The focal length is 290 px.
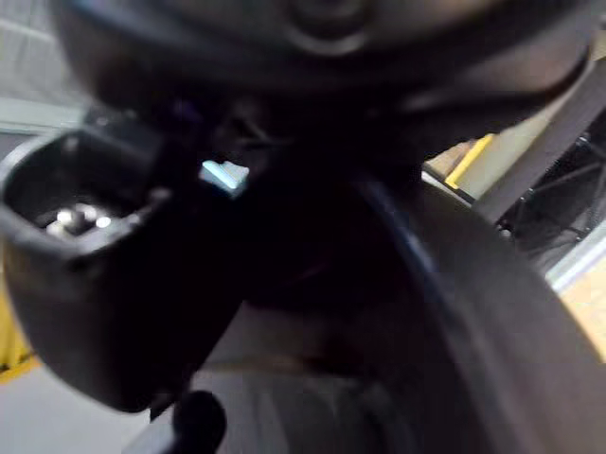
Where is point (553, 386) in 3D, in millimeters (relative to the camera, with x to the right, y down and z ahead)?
(42, 26, 48)

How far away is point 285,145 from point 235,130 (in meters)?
0.011

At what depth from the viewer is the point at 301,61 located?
0.153 feet

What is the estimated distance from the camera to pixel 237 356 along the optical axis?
4.09 inches

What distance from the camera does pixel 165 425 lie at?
8.0 centimetres

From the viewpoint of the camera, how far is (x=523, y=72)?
4.9cm

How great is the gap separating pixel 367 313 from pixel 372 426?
0.106 feet

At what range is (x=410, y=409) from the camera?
6.2 cm

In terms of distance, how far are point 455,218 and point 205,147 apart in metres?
0.058

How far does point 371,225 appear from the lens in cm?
7.1

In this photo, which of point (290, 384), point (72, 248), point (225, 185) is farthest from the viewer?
point (290, 384)

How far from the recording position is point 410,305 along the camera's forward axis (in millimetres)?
63

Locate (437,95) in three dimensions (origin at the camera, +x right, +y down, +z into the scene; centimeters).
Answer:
(2.3, -2.5, 5.1)

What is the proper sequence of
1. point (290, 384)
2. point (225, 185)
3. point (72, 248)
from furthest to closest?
point (290, 384) > point (225, 185) > point (72, 248)

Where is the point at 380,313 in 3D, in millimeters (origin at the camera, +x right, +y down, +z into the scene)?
(17, 20, 70)

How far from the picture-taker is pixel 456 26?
4.3 cm

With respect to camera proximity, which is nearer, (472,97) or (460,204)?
(472,97)

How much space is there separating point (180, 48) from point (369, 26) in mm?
30

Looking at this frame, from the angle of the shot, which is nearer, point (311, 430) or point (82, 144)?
point (82, 144)

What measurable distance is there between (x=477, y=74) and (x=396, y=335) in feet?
0.176

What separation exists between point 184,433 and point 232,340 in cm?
2.9

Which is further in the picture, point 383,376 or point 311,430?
point 311,430

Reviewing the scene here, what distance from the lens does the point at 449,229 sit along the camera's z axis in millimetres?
63
